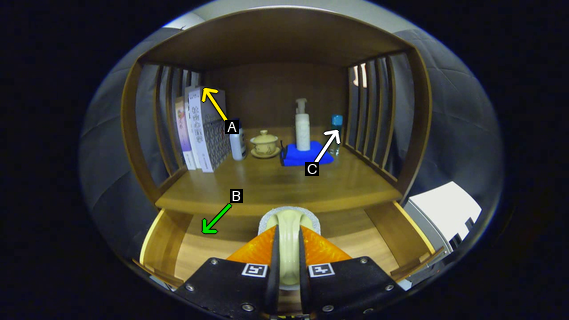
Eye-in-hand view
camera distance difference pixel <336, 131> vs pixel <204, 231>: 0.14 m.
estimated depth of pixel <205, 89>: 0.28 m.
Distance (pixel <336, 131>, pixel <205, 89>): 0.41 m.
